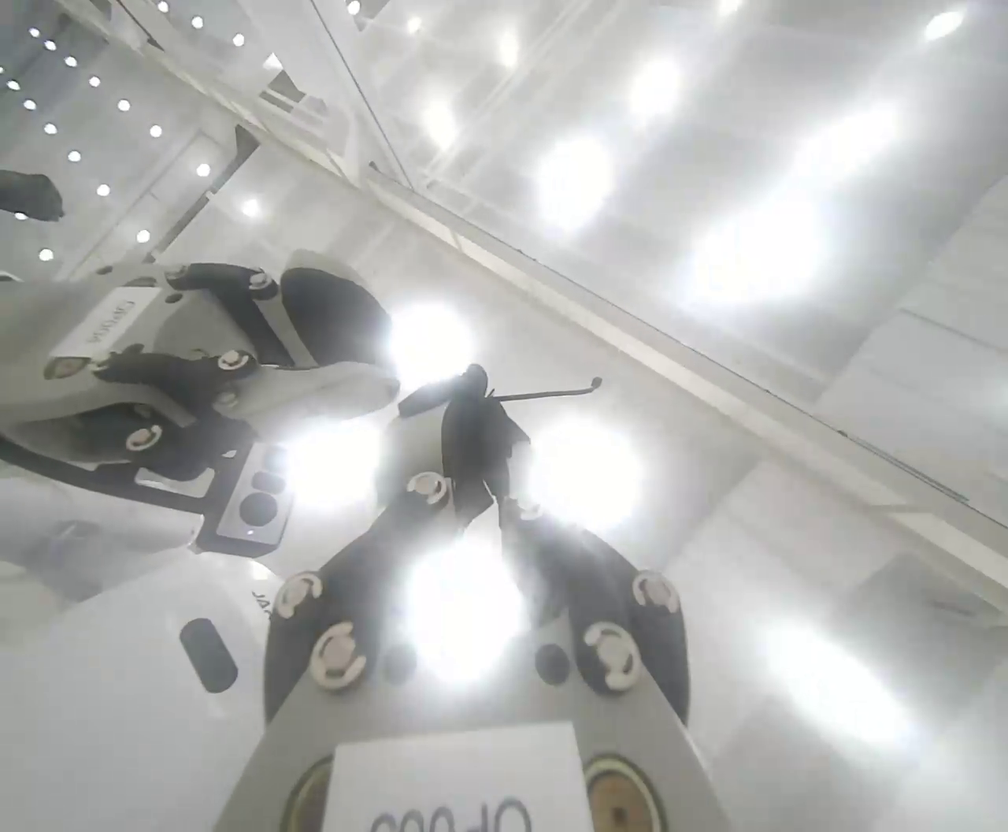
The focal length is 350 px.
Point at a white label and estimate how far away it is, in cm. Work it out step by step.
Location: (498, 778)
Opposite edges: (331, 777), (583, 777)
Apparent span = 583 - 331 = 252 px
Actual span ~ 3.4 cm
Distance from the camera = focal length * actual span / apparent span = 350 * 3.4 / 252 = 4.7 cm
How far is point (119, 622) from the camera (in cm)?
29.6
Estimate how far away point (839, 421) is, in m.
4.202
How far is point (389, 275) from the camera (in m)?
4.792
